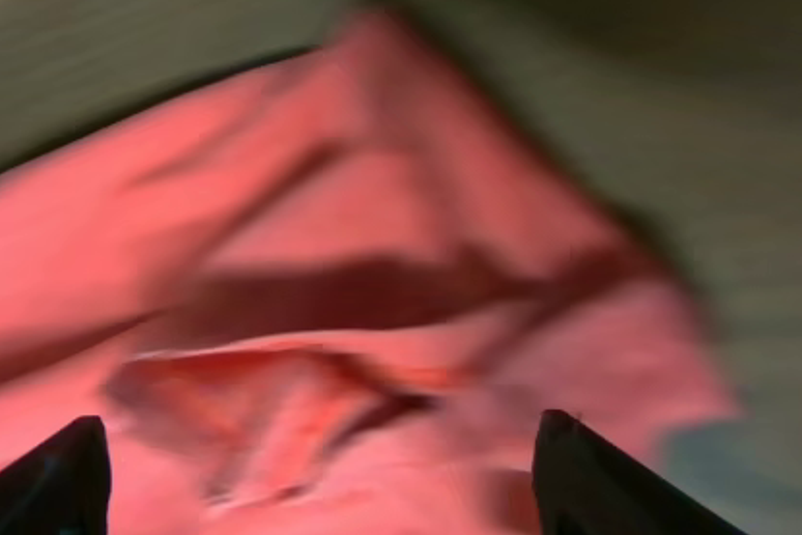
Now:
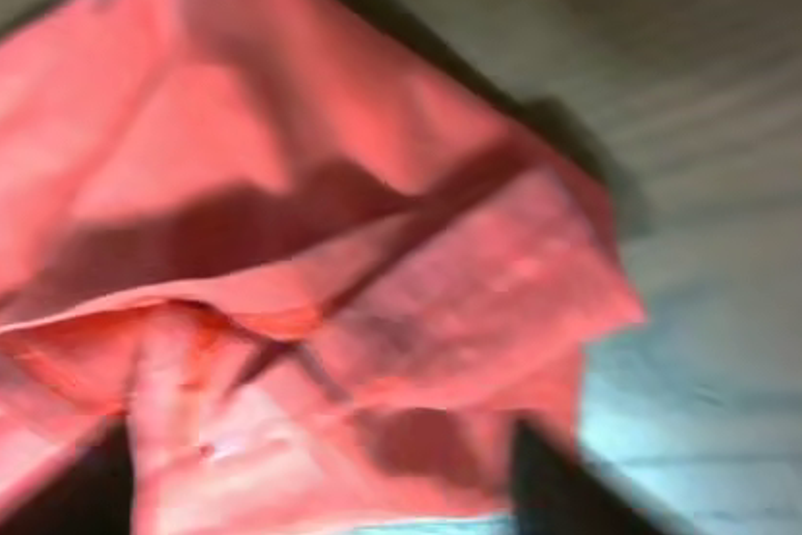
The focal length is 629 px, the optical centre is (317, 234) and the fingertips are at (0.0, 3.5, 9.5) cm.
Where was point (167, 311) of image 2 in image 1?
[305, 357]
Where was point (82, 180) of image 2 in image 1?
[226, 231]
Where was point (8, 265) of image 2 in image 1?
[123, 298]
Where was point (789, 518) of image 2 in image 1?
out of view
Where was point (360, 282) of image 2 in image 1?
[492, 352]
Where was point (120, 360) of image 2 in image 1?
[250, 397]
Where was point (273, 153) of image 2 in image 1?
[421, 231]
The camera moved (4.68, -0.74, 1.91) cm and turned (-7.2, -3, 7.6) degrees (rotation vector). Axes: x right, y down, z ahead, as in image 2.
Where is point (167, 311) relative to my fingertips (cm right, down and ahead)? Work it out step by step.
In image 1: (305, 357)
Lens distortion: small
Corrected for the turn = (305, 357) rotated by (7.2, 3, -7.6) degrees = (349, 275)
Parallax in x = 349 - 167 = 182 px
Pixels from centre = 349 - 317 = 32 px
Depth = (focal length * move right - pixels from centre * move ahead) / parallax = (629 * 4.68 - 32 * 1.91) / 182 = (2943.72 - 61.12) / 182 = 2882.6 / 182 = 15.8 cm
Right of the camera = (x - centre x) * depth / focal length = (167 - 317) * 15.8 / 629 = -3.8 cm
Down from the camera = (y - centre y) * depth / focal length = (311 - 234) * 15.8 / 629 = 1.9 cm
From the fingertips = (right, down, depth) - fingertips = (-3.8, 1.9, 15.8) - (0.0, 3.5, 9.5) = (-3.8, -1.6, 6.3) cm
Between the fingers? no
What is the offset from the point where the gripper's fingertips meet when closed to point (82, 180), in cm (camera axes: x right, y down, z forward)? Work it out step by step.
In image 1: (226, 231)
Lens distortion: small
Corrected for the turn = (226, 231) rotated by (7.2, 3, -7.6) degrees = (254, 162)
Parallax in x = 254 - 82 = 172 px
Pixels from centre = 254 - 317 = -63 px
Depth = (focal length * move right - pixels from centre * move ahead) / parallax = (629 * 4.68 - (-63) * 1.91) / 172 = (2943.72 - (-120.33)) / 172 = 3064.05 / 172 = 17.8 cm
Right of the camera = (x - centre x) * depth / focal length = (82 - 317) * 17.8 / 629 = -6.7 cm
Down from the camera = (y - centre y) * depth / focal length = (180 - 234) * 17.8 / 629 = -1.5 cm
From the fingertips = (right, down, depth) - fingertips = (-6.7, -1.5, 17.8) - (0.0, 3.5, 9.5) = (-6.7, -5.0, 8.3) cm
Between the fingers? no
